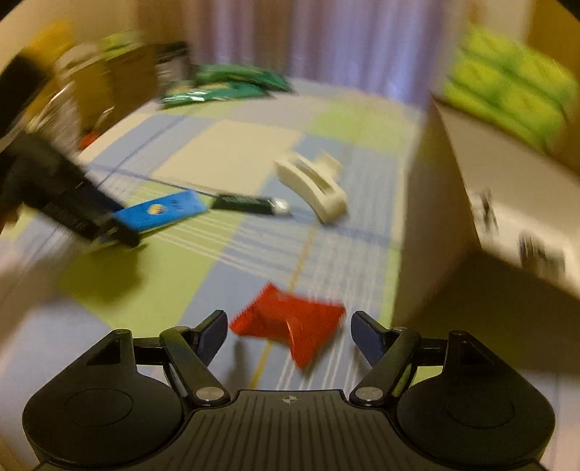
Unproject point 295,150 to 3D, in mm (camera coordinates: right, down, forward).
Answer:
(10, -135, 346)

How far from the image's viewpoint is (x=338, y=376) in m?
0.171

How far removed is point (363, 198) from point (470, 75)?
43.0 cm

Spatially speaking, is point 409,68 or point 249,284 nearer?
point 249,284

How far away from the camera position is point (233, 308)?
20.2 cm

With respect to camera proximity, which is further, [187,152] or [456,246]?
[187,152]

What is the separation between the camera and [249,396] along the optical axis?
5.5 cm

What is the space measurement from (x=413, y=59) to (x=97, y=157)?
1.369 metres

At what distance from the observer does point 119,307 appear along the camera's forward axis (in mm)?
192

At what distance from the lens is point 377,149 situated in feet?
1.202

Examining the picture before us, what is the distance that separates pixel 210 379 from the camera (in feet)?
0.198

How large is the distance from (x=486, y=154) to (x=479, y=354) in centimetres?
30.8

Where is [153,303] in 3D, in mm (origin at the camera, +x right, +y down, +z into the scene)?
(-109, 42, 198)

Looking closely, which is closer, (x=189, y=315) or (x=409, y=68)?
(x=189, y=315)

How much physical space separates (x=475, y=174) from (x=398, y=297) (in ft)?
0.728

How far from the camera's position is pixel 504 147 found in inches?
9.37

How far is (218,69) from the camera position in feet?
1.548

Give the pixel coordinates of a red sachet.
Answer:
(293, 326)
